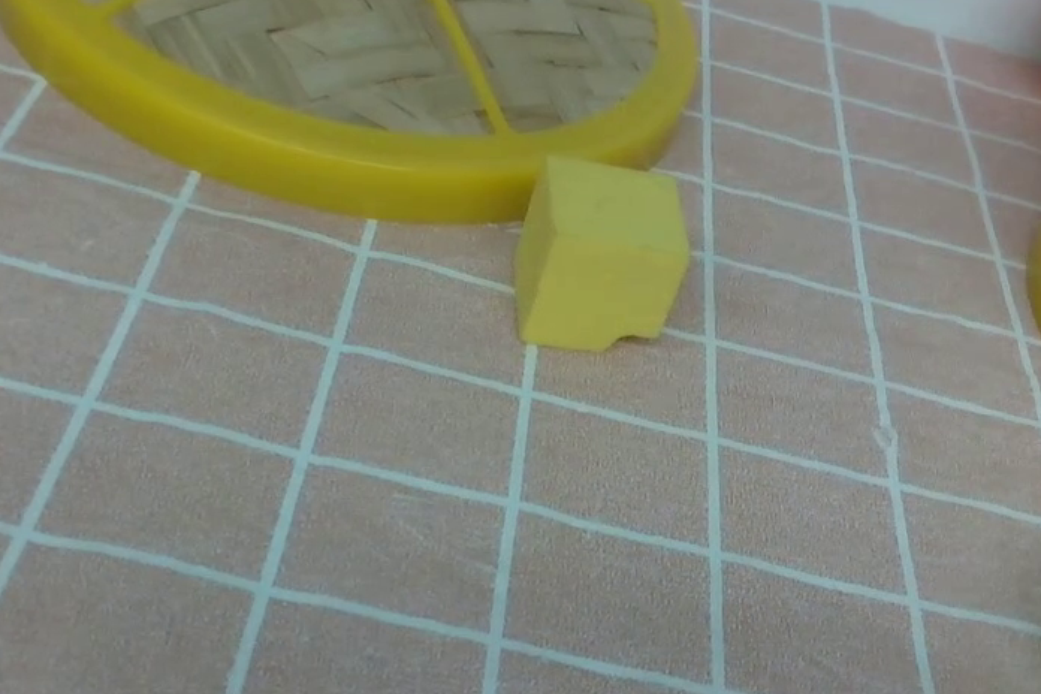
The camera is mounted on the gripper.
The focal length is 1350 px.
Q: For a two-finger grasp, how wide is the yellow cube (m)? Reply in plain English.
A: My estimate is 0.042m.
